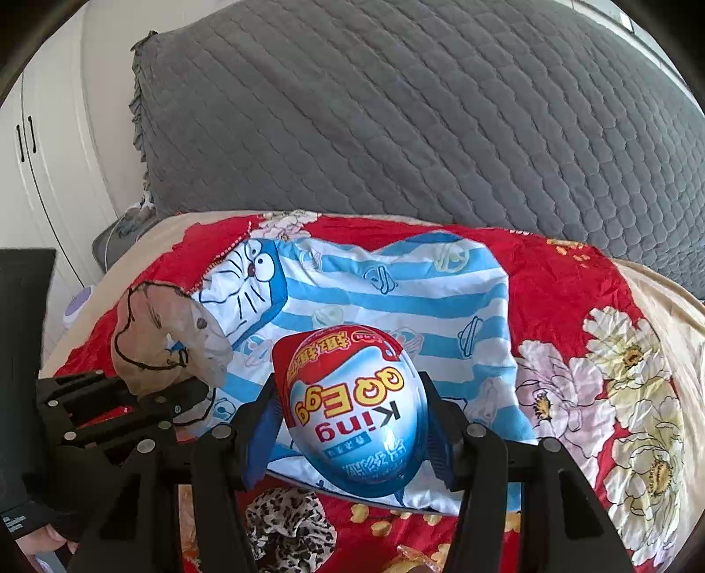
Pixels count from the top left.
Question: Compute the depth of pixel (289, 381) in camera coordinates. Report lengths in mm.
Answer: 87 millimeters

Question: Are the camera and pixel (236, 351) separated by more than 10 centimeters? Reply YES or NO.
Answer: YES

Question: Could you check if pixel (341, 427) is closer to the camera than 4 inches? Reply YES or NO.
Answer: YES

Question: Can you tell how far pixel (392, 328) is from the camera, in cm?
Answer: 26.0 centimeters

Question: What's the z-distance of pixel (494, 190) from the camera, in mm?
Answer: 398 millimeters

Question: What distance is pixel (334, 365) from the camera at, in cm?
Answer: 8.1 centimeters

